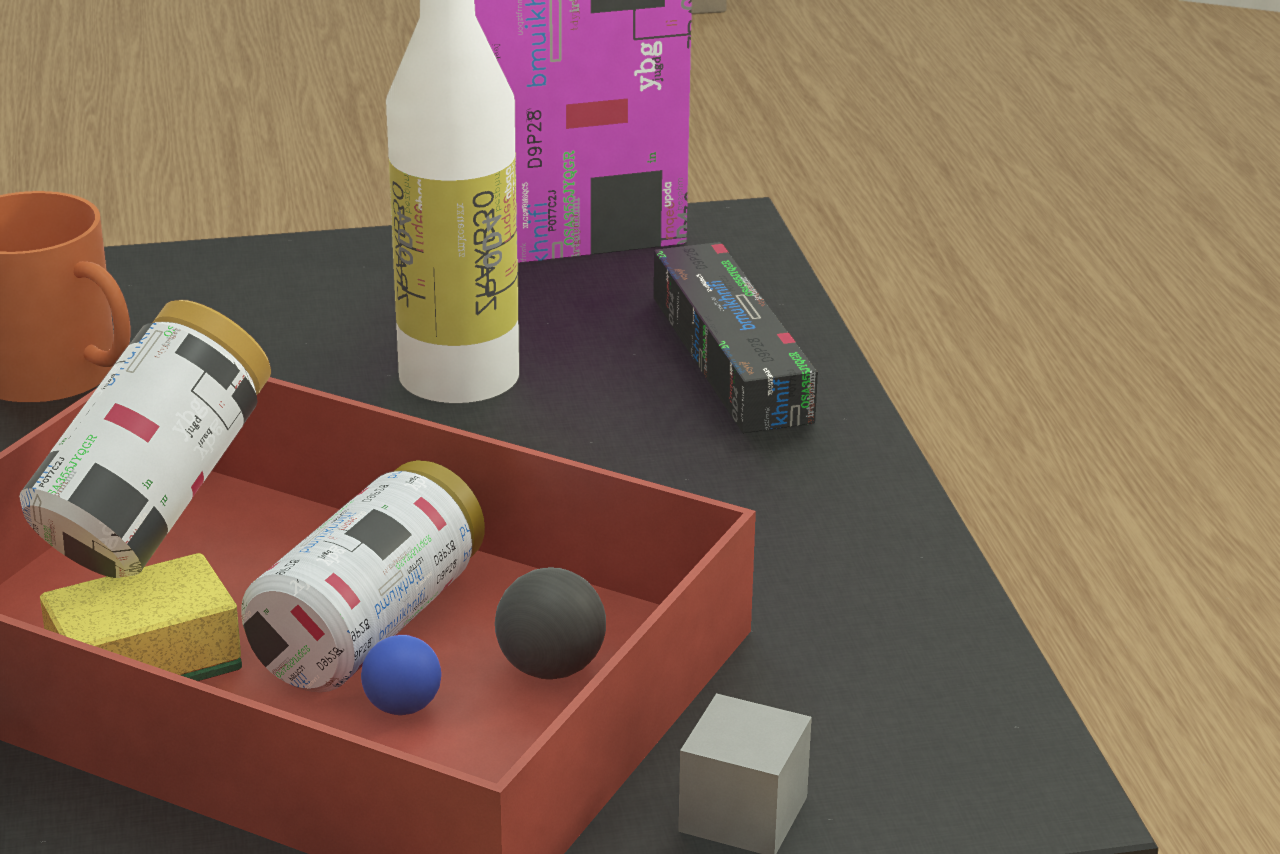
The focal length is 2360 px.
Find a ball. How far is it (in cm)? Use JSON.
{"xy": [401, 675], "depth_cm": 115.8}
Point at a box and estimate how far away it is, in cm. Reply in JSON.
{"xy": [735, 338], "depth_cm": 146.4}
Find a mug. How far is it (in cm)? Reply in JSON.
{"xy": [55, 298], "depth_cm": 143.3}
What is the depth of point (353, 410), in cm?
131.1
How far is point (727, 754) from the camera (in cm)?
108.4
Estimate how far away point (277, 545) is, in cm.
131.6
